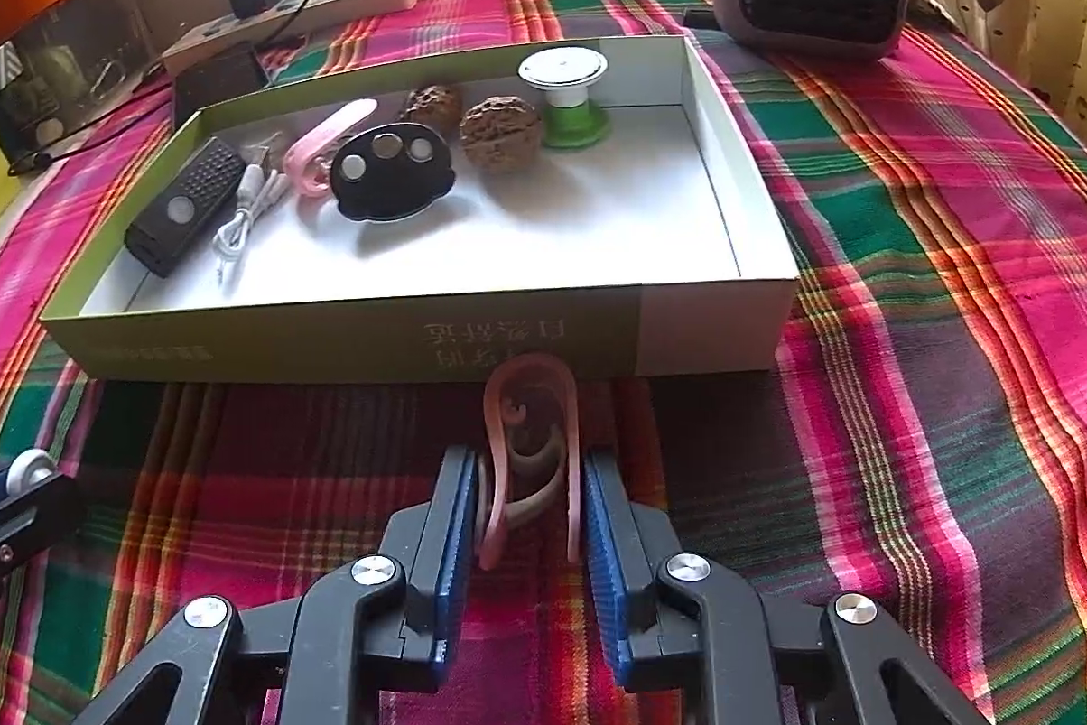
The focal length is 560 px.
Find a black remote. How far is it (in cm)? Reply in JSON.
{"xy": [183, 205], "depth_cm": 19.9}
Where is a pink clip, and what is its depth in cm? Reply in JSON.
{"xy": [495, 444], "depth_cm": 11.8}
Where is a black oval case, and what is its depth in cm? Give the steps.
Pixel: (392, 168)
Edges: (331, 187), (451, 157)
Span in the image = sqrt((451 - 331)**2 + (187 - 157)**2) = 124 px
True span ~ 4.6 cm
Depth = focal length * true span / span in the image = 560 * 4.6 / 124 = 20.8 cm
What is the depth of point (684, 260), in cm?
16.8
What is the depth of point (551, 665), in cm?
10.1
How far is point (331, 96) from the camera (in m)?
0.230
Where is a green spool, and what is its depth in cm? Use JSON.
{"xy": [572, 97], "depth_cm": 20.4}
